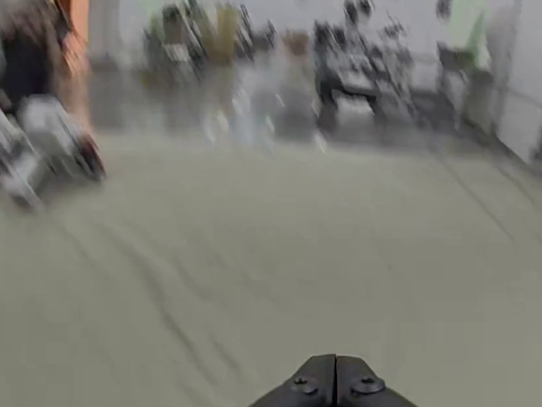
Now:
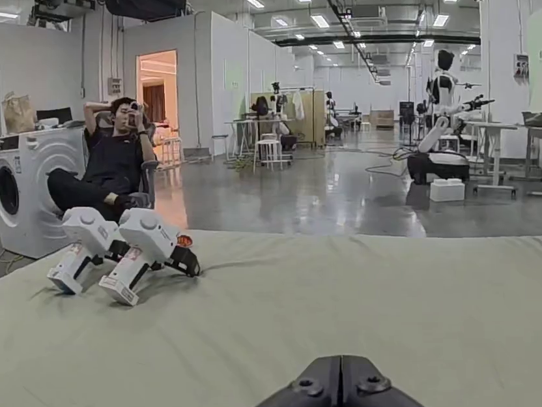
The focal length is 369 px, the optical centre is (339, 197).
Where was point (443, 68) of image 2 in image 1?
out of view
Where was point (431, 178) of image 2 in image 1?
[340, 102]
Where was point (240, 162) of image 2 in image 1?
[148, 75]
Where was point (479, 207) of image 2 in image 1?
[386, 133]
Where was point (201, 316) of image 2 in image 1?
[101, 211]
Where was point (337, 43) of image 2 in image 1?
out of view
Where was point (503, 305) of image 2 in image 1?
[399, 210]
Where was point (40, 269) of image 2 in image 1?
out of view
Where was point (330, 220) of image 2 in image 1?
[237, 138]
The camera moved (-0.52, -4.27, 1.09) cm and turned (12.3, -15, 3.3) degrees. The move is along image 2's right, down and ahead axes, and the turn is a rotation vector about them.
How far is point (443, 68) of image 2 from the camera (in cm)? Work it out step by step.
Match in image 1: out of view, so can't triangulate
Depth by eye ~ 393.1 cm
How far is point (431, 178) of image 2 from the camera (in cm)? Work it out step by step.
Match in image 1: (340, 102)
Lens distortion: small
Corrected for the turn = (340, 102) rotated by (-12.3, 15, -3.3) degrees = (434, 179)
Parallax in x = 434 - 431 = 3 px, too small to triangulate
Depth by eye ~ 398.2 cm
